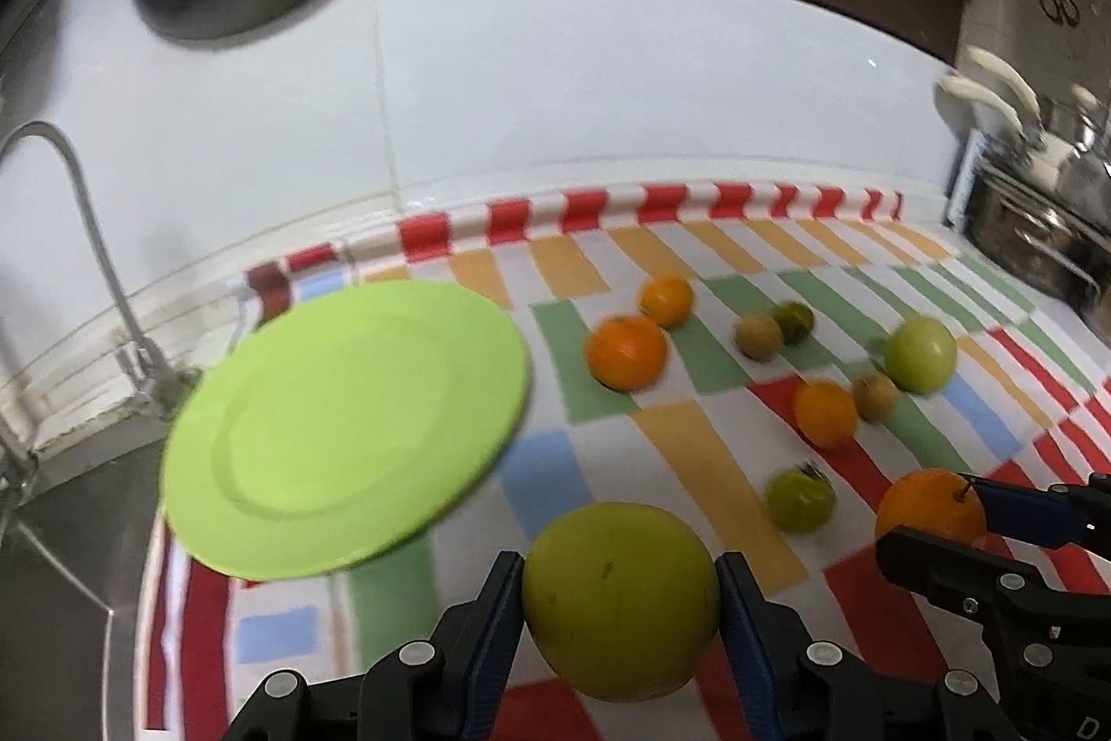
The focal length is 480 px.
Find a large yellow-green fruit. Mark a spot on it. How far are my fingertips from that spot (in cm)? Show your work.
Where the fingertips would meet: pixel (618, 565), depth ≈ 13.1 cm
Large yellow-green fruit: pixel (618, 588), depth ≈ 9.7 cm
Forward = object depth - fingertip depth = 9.7 - 13.1 = -3.4 cm
Right of the fingertips ≈ 0.0 cm
Down from the fingertips ≈ -0.4 cm
Distance = √(forward² + right² + down²) = √((-3.4)² + 0.0² + (-0.4)²) = 3.4 cm
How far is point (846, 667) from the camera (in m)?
0.07
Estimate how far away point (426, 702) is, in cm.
7.0
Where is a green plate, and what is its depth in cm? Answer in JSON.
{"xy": [358, 415], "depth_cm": 22.7}
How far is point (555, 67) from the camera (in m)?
0.29
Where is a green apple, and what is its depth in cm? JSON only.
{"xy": [922, 352], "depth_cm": 24.2}
